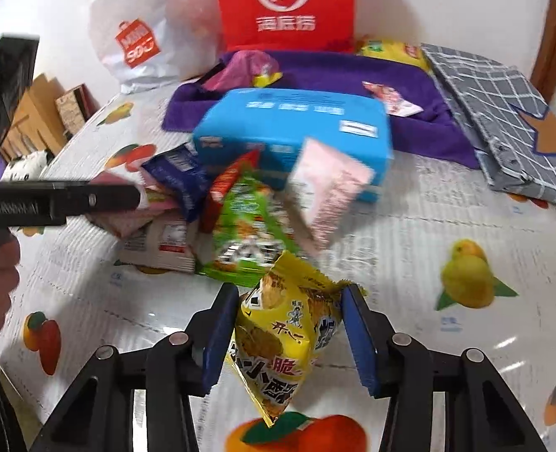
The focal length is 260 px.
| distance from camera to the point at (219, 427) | 12 cm |
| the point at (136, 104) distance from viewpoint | 38 cm |
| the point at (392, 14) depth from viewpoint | 34 cm |
